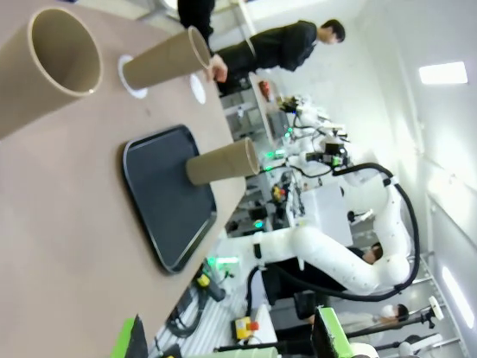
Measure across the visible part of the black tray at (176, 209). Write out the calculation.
Real size ≈ 26.1 cm
Edge pixels: (151, 136), (191, 254)
Size in the image = sqrt((191 - 151)^2 + (254 - 136)^2) = 125 px
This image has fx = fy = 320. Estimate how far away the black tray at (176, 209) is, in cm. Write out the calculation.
Distance from the camera = focal length * real size / size in the image = 320 * 26.1 / 125 = 66.8 cm
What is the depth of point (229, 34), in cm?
356.6
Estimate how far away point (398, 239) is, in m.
0.956
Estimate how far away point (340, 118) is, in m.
4.636
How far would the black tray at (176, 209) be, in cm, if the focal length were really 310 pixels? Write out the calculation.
Distance from the camera = focal length * real size / size in the image = 310 * 26.1 / 125 = 64.7 cm
